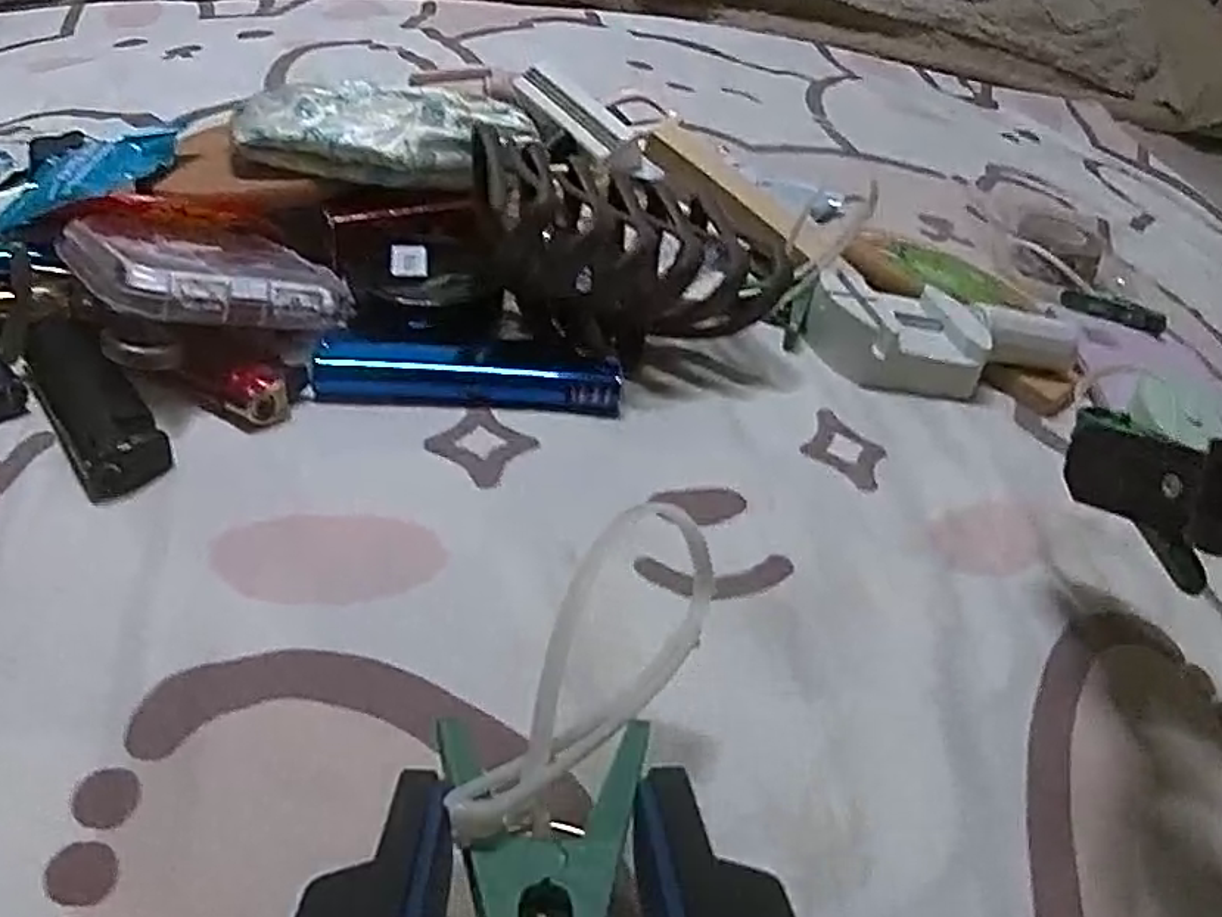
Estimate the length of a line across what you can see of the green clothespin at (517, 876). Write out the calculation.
True size ≈ 1.8 cm
Edges: (466, 868), (611, 893)
Size in pixels = sqrt((611 - 466)^2 + (893 - 868)^2) = 147 px
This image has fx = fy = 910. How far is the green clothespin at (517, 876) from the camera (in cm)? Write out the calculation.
Distance = focal length * true size / size in pixels = 910 * 1.8 / 147 = 11.1 cm
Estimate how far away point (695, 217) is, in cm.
26.5
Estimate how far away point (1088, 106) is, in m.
0.686
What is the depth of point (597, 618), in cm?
18.4
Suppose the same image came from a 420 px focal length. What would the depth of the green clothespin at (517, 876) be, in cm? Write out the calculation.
Distance = focal length * true size / size in pixels = 420 * 1.8 / 147 = 5.1 cm
